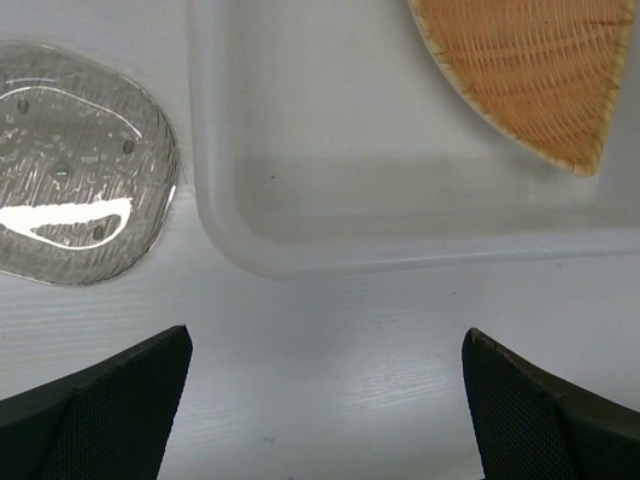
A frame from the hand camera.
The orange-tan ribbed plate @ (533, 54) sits 387 millimetres from the camera.
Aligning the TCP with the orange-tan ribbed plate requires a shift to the right.
